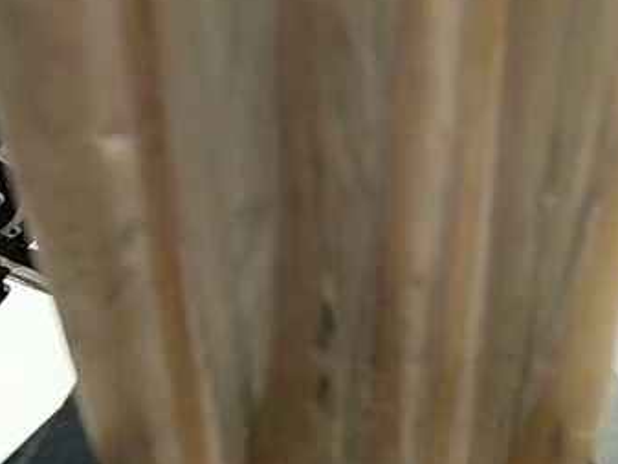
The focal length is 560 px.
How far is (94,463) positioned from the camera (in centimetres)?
5.7

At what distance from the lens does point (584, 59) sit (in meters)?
0.042

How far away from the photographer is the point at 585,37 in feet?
0.138

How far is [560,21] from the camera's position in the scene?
0.137ft
